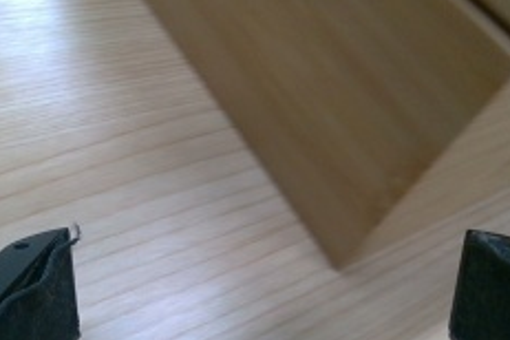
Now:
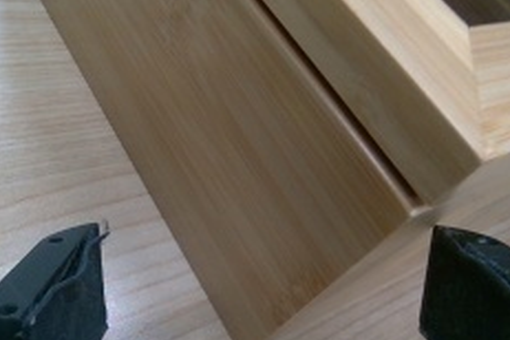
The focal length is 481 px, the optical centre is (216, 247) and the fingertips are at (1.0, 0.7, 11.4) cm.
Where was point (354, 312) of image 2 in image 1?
[443, 232]
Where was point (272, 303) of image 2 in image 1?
[368, 203]
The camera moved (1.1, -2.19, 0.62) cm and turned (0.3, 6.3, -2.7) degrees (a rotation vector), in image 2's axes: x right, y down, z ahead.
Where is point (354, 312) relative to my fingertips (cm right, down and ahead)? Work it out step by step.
Match in image 1: (443, 232)
Lens distortion: small
Without the rotation = (443, 232) rotated by (-0.3, -6.3, 2.7) degrees = (382, 244)
Parallax in y = 244 - 312 = -68 px
Pixels from centre = 244 - 247 = -3 px
Depth = (focal length * move down - pixels from centre * move ahead) / parallax = (481 * (-2.19) - (-3) * 0.62) / (-68) = (-1053.39 - (-1.86)) / (-68) = -1051.53 / (-68) = 15.5 cm
Right of the camera = (x - centre x) * depth / focal length = (354 - 216) * 15.5 / 481 = 4.4 cm
Down from the camera = (y - centre y) * depth / focal length = (312 - 247) * 15.5 / 481 = 2.1 cm
Offset = (right, down, depth) - fingertips = (4.4, 2.1, 15.5) - (1.0, 0.7, 11.4) = (3.4, 1.4, 4.1) cm
Would closing now pinch that exact spot? no
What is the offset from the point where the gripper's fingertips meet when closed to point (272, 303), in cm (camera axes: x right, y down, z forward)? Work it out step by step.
Match in image 1: (368, 203)
Lens distortion: small
Without the rotation = (368, 203) rotated by (-0.3, -6.3, 2.7) degrees = (313, 213)
Parallax in y = 213 - 303 = -90 px
Pixels from centre = 213 - 247 = -34 px
Depth = (focal length * move down - pixels from centre * move ahead) / parallax = (481 * (-2.19) - (-34) * 0.62) / (-90) = (-1053.39 - (-21.08)) / (-90) = -1032.31 / (-90) = 11.5 cm
Right of the camera = (x - centre x) * depth / focal length = (272 - 216) * 11.5 / 481 = 1.3 cm
Down from the camera = (y - centre y) * depth / focal length = (303 - 247) * 11.5 / 481 = 1.3 cm
Offset = (right, down, depth) - fingertips = (1.3, 1.3, 11.5) - (1.0, 0.7, 11.4) = (0.3, 0.6, 0.1) cm
Would closing now pinch that exact spot? yes
